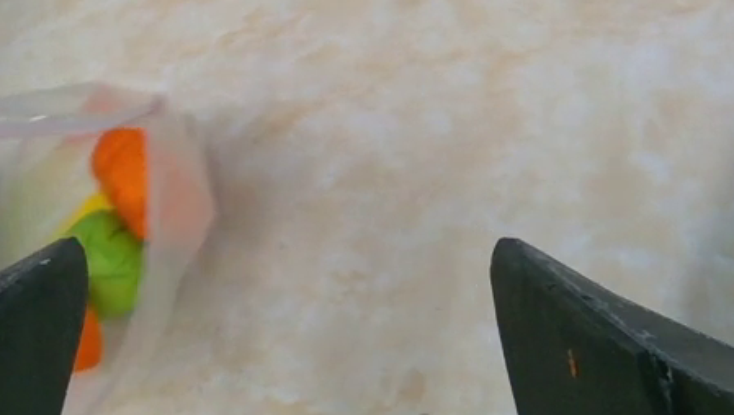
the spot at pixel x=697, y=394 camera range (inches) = 3.1
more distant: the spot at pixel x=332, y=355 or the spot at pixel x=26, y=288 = spot at pixel x=332, y=355
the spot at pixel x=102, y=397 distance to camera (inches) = 18.0
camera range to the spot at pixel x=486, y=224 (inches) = 17.2
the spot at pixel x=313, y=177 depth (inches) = 18.9
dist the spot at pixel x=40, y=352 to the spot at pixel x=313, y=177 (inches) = 14.4
